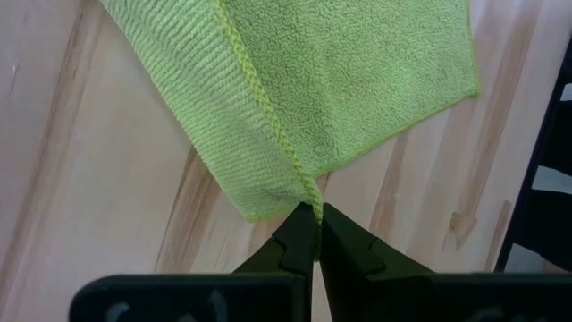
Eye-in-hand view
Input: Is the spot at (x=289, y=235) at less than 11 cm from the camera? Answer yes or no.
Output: yes
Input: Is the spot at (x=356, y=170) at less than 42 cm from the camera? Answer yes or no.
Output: yes
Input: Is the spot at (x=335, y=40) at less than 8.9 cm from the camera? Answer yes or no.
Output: no
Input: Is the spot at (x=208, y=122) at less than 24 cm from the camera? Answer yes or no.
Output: yes
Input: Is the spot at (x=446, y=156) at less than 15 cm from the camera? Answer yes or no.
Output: no
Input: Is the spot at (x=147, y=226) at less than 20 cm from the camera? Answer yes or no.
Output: yes
